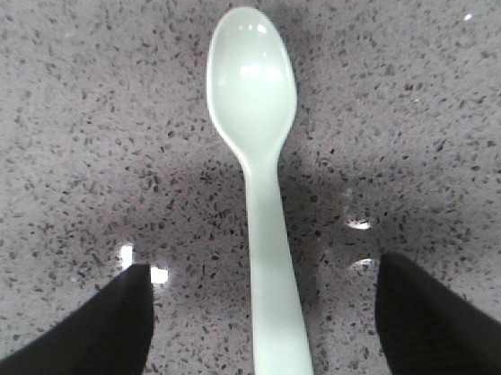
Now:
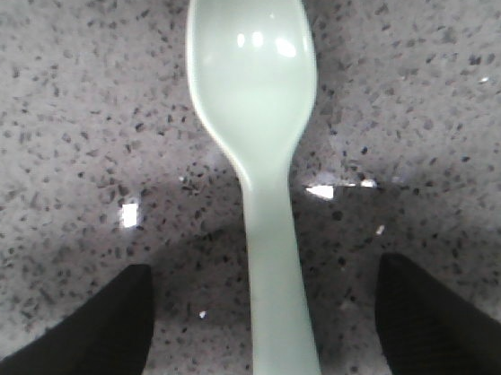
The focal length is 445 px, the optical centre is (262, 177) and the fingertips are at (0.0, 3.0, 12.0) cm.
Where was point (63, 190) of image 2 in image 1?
[113, 180]
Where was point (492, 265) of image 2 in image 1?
[429, 236]
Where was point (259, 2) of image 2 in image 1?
[256, 45]
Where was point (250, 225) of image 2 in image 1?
[250, 204]
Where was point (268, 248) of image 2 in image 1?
[263, 221]
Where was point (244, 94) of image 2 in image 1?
[246, 107]
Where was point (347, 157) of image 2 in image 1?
[319, 156]
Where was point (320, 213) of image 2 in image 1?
[301, 197]
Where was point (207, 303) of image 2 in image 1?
[218, 265]
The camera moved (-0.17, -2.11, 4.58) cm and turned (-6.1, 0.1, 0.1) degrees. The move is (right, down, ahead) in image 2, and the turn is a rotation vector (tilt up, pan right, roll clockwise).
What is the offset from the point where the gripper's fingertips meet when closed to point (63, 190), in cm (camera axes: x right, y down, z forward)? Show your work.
Same point in image 1: (113, 180)
Lens distortion: small
Corrected for the turn = (113, 180) rotated by (6.1, -0.1, -0.1) degrees = (111, 133)
Parallax in y = 133 − 190 = -57 px
Pixels from centre = 133 − 177 = -44 px
Depth = (focal length × move down − pixels from centre × move ahead) ÷ parallax = (445 × (-2.11) − (-44) × 4.58) ÷ (-57) = (-938.95 − (-201.52)) ÷ (-57) = -737.43 ÷ (-57) = 12.9 cm
Right of the camera = (x − centre x) × depth ÷ focal length = (63 − 262) × 12.9 ÷ 445 = -5.8 cm
Down from the camera = (y − centre y) × depth ÷ focal length = (190 − 177) × 12.9 ÷ 445 = 0.4 cm
Offset = (right, down, depth) − fingertips = (-5.8, 0.4, 12.9) − (0.0, 3.0, 12.0) = (-5.8, -2.6, 0.9) cm
Between the fingers? no
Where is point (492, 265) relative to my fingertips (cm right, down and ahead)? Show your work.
Same point in image 1: (429, 236)
Lens distortion: small
Corrected for the turn = (429, 236) rotated by (6.1, -0.1, -0.1) degrees = (427, 188)
Parallax in y = 188 − 265 = -77 px
Pixels from centre = 188 − 177 = 11 px
Depth = (focal length × move down − pixels from centre × move ahead) ÷ parallax = (445 × (-2.11) − 11 × 4.58) ÷ (-77) = (-938.95 − 50.38) ÷ (-77) = -989.33 ÷ (-77) = 12.8 cm
Right of the camera = (x − centre x) × depth ÷ focal length = (492 − 262) × 12.8 ÷ 445 = 6.6 cm
Down from the camera = (y − centre y) × depth ÷ focal length = (265 − 177) × 12.8 ÷ 445 = 2.5 cm
Offset = (right, down, depth) − fingertips = (6.6, 2.5, 12.8) − (0.0, 3.0, 12.0) = (6.6, -0.5, 0.8) cm
Between the fingers? no
